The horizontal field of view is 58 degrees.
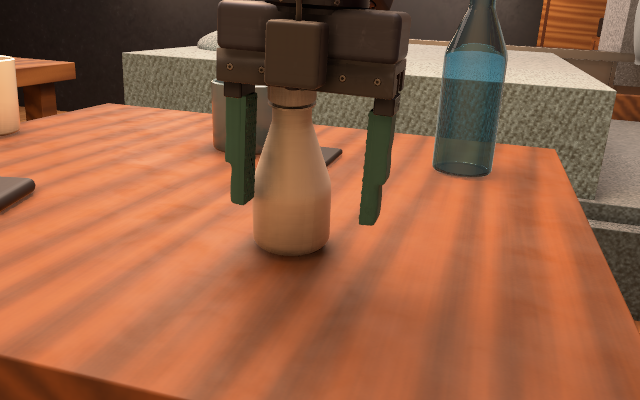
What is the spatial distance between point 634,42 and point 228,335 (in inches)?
96.32

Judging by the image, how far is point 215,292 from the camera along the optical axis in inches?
14.77

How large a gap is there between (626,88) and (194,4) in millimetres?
3079

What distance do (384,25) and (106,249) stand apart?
0.26m

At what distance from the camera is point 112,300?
0.36m

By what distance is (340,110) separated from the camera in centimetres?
139.0

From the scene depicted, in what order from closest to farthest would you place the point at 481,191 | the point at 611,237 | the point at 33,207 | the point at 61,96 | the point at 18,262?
the point at 18,262
the point at 33,207
the point at 481,191
the point at 611,237
the point at 61,96

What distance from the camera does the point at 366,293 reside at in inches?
15.13

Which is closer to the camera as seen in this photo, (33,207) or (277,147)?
(277,147)

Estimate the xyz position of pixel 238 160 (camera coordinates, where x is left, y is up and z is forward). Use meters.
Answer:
(0.054, 0.026, 0.388)

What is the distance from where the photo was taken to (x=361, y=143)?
0.82 meters

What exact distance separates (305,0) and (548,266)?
0.27 metres

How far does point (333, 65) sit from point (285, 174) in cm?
9.8

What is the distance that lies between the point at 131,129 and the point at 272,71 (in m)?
0.56

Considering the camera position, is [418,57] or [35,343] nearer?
[35,343]

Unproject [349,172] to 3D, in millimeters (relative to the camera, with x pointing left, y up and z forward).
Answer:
(-34, 32, 670)

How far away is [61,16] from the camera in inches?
185.40

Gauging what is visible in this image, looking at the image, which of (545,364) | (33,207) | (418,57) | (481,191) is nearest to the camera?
(545,364)

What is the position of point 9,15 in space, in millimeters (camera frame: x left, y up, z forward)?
(2580, 1533, 4841)

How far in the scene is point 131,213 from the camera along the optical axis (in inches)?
19.93

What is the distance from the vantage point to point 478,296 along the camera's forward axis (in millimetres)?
388

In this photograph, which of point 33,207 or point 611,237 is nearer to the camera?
point 33,207

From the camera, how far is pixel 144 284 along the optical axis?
0.38 metres
